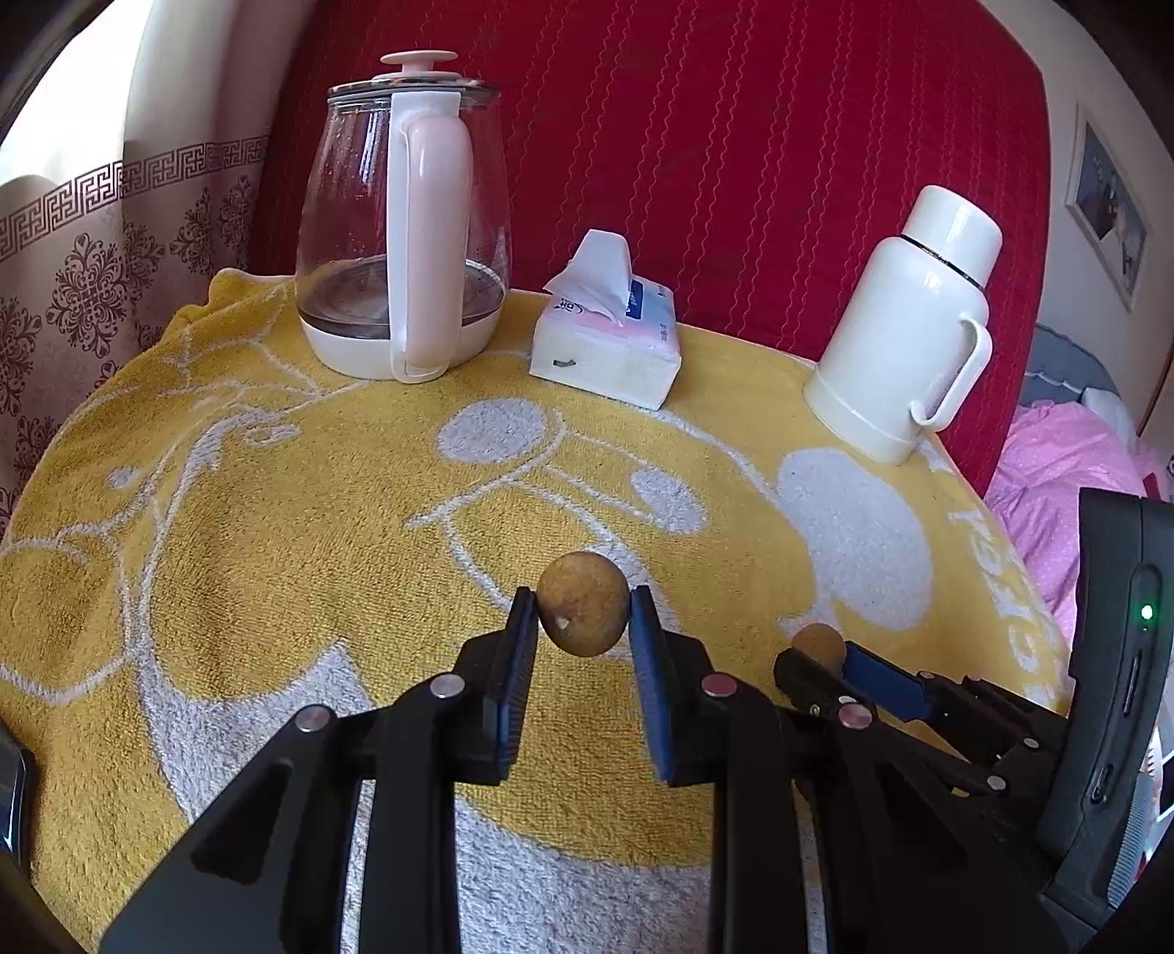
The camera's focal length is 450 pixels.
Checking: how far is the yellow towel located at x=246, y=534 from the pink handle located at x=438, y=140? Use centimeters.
They're about 18.0 cm apart.
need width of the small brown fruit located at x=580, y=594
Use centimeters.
The small brown fruit located at x=580, y=594: about 2.4 cm.
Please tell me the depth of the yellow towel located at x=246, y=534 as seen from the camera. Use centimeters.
That's 15.1 cm.
